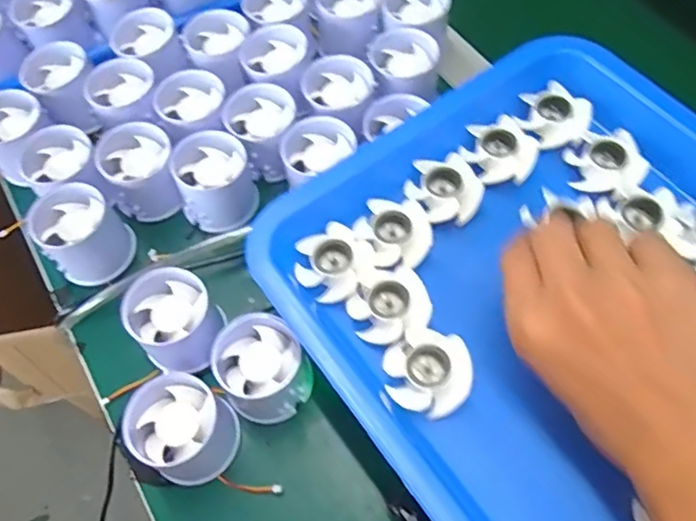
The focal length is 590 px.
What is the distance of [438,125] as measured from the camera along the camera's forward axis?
36.7 cm

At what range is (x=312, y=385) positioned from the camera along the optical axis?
0.381 metres

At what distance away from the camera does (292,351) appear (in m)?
0.359

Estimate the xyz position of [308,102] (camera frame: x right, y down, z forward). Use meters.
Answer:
(-0.029, -0.118, 0.445)

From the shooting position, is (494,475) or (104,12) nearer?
(494,475)

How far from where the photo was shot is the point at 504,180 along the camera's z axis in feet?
1.181

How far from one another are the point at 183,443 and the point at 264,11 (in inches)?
13.90

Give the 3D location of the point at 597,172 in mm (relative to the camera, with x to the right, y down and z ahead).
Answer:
(149, -53, 356)

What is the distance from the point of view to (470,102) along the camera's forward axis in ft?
1.221

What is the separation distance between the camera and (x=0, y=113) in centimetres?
45.5

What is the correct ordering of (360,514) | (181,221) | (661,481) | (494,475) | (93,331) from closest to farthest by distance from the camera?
(661,481) → (494,475) → (360,514) → (93,331) → (181,221)

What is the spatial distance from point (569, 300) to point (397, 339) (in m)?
0.101

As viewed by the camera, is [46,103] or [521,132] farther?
[46,103]

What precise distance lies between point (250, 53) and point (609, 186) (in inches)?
11.15

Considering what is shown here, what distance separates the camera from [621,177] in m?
0.347

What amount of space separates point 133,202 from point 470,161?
9.52 inches

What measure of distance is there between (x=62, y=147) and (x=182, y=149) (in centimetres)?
9.7

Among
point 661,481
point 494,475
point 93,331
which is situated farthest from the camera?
point 93,331

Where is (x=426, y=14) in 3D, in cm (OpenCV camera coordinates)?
(6.3, -19.7, 47.6)

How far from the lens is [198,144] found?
1.395 ft

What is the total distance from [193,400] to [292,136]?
0.193 m

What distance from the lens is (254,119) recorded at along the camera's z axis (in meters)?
0.447
